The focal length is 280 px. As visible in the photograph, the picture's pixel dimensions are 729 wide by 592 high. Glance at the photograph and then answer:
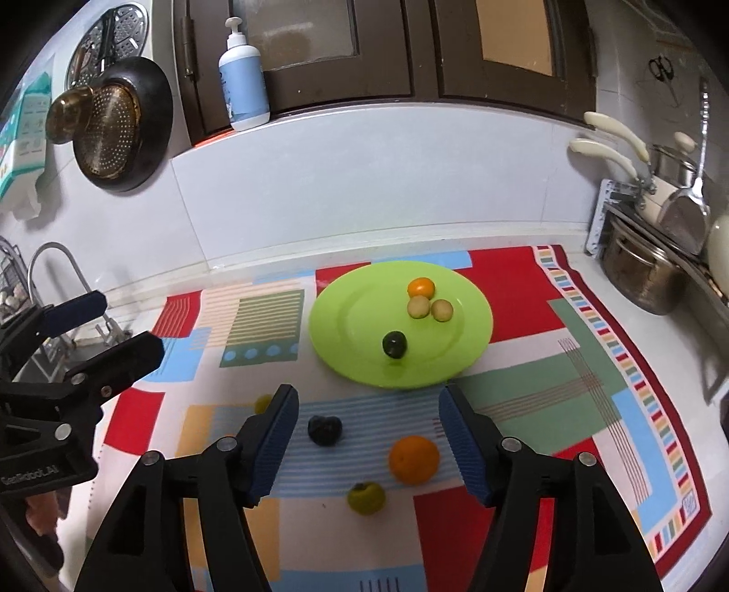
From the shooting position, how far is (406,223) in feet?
1.328

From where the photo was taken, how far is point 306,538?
0.165 meters

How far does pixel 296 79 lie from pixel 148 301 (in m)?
0.471

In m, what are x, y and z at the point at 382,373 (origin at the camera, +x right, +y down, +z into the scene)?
(0.014, 0.059, 0.271)

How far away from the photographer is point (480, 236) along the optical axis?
1.343 ft

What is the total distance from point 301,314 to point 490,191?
1.102 feet

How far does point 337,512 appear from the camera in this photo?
182 mm

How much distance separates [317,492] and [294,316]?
0.757 feet

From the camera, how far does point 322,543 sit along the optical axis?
0.162 metres

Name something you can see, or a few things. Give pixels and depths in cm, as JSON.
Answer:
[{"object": "green fruit", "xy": [365, 498], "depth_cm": 17.2}, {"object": "dark fruit", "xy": [393, 344], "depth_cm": 28.6}, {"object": "lime-green plate", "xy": [356, 328], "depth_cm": 33.4}]

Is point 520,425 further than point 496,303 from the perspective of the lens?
No

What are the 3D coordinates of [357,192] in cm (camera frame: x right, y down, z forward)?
(-1.5, -16.9, 36.7)

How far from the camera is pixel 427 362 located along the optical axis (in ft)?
0.913

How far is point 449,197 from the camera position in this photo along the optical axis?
0.381 m

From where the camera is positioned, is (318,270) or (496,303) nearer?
(496,303)

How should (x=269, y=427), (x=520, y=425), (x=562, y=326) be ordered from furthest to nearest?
(x=562, y=326)
(x=520, y=425)
(x=269, y=427)

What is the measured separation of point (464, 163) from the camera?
1.132ft

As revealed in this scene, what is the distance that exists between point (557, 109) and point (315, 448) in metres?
0.640
